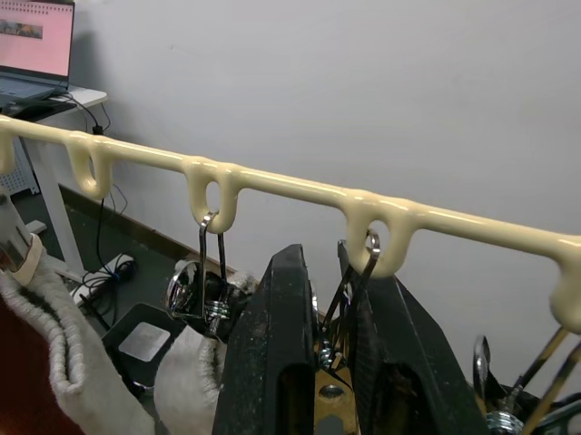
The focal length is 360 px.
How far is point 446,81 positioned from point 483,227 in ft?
2.259

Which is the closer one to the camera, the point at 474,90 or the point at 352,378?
the point at 352,378

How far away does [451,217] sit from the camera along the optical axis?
0.069 m

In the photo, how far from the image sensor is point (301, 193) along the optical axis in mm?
78

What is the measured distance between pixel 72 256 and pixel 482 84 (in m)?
1.179

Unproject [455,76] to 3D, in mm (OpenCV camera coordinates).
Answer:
(302, -255, 645)

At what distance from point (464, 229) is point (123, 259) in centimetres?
129.6

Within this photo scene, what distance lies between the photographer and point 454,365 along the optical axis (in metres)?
0.063

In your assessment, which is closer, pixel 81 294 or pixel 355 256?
pixel 355 256

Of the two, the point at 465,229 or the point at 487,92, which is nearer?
the point at 465,229

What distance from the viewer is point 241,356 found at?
6.3cm

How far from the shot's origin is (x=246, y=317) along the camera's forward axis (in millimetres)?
70

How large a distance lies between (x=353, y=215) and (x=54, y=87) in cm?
117.6

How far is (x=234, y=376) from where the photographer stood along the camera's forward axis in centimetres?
6.0

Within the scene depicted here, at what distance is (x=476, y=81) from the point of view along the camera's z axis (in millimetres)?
632

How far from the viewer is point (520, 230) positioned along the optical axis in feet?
0.219

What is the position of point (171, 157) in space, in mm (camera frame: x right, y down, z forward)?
(-30, -15, 89)

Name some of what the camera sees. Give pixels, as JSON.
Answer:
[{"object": "small silver clip", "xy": [350, 298]}]
